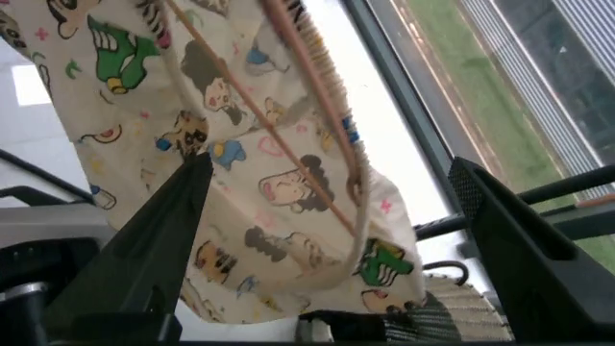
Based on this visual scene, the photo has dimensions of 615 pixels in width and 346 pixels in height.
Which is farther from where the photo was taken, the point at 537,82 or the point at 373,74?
the point at 373,74

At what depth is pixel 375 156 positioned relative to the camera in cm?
124.6

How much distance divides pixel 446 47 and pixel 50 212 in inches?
52.40

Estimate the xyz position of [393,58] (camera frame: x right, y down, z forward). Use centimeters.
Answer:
(39.2, -51.7, 140.2)

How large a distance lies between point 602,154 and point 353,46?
0.98 m

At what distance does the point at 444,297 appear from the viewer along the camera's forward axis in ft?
2.53

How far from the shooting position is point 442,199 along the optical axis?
4.183 ft

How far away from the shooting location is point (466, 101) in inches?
47.12

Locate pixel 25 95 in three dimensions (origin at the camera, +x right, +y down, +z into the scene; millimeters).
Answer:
(-842, -234, 929)

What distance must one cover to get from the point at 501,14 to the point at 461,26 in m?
0.14

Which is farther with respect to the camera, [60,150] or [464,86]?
[464,86]

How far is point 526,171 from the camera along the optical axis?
1.09 m

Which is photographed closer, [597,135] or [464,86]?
[597,135]

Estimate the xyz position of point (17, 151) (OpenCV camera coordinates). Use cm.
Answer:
(-80.7, -6.2, 86.7)

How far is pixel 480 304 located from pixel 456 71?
0.86 meters

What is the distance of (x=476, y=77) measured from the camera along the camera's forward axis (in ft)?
3.75

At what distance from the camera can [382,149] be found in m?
1.27

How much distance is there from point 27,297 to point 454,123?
4.488 ft

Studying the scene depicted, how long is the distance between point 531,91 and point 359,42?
737mm

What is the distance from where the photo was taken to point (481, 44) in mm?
1093

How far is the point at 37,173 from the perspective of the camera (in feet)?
2.81
